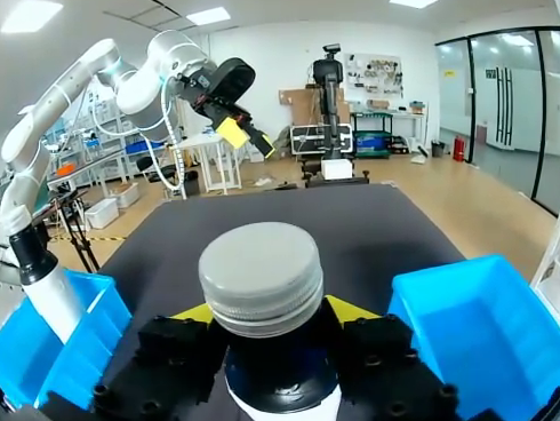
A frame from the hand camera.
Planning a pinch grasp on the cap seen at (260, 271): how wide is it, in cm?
4.3
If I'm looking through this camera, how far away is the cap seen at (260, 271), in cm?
8.2
